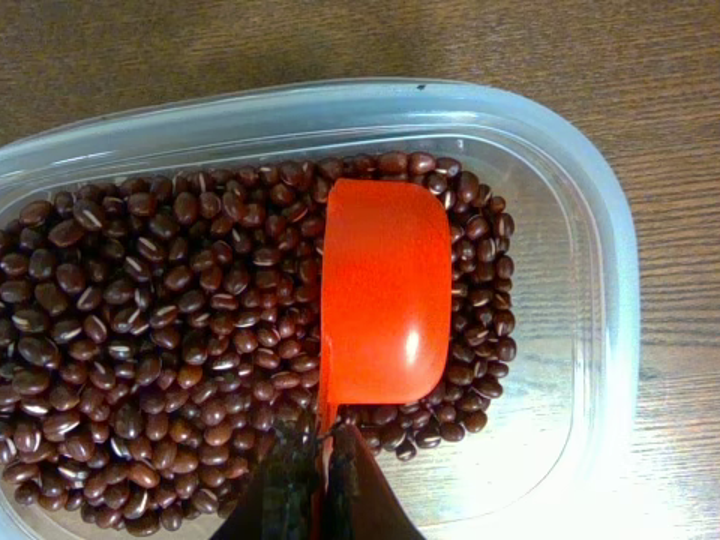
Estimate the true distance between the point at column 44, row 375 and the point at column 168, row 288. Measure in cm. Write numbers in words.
Three centimetres
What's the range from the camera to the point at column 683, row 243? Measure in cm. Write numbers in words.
Eighteen centimetres
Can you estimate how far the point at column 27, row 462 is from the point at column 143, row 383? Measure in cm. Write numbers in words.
Three centimetres
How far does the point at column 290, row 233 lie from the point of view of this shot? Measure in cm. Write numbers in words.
Twelve centimetres
